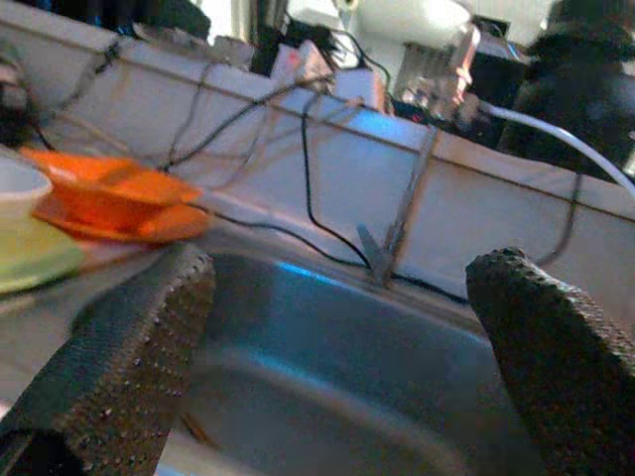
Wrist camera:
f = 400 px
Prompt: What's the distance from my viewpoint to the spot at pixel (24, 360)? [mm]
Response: The camera is 243 millimetres from the spot at pixel (24, 360).

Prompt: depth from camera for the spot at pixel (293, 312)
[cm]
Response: About 56.5 centimetres.

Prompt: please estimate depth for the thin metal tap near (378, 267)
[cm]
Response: About 55.4 centimetres.

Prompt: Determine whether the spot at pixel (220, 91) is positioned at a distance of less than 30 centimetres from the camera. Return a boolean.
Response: False

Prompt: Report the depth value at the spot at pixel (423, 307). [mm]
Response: Maybe 549 millimetres.

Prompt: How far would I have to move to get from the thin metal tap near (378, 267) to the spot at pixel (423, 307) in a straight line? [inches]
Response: It's about 3.3 inches.

